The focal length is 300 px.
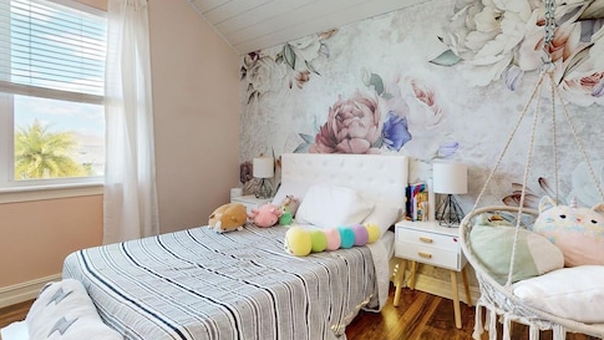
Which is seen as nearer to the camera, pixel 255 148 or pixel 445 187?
pixel 445 187

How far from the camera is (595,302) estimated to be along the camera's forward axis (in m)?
1.14

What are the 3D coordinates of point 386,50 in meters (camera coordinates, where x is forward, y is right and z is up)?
(2.69, 0.79, 1.12)

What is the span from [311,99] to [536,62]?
2006 millimetres

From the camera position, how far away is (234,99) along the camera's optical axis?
3.93 metres

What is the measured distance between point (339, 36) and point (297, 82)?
27.5 inches

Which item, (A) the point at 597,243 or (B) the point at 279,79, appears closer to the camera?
(A) the point at 597,243

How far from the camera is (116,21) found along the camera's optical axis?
9.08 ft

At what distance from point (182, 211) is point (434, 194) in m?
2.65

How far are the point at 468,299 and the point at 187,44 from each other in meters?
3.64

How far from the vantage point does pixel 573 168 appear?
6.41 feet

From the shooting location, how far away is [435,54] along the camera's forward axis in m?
2.43

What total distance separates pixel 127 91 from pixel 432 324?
3175 mm

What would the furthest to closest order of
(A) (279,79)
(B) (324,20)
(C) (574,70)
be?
(A) (279,79), (B) (324,20), (C) (574,70)

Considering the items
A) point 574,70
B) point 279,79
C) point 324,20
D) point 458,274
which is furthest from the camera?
point 279,79

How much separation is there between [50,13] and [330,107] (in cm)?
256

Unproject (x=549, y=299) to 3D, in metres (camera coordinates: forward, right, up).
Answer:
(1.20, 0.99, -0.51)

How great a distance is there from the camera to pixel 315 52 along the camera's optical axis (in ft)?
10.5

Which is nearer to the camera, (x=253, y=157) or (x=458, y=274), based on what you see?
(x=458, y=274)

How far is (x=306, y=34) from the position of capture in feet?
10.6

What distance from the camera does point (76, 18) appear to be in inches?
105

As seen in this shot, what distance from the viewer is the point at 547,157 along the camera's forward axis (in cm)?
203

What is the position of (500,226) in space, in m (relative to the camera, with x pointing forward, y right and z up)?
(1.70, 1.13, -0.31)
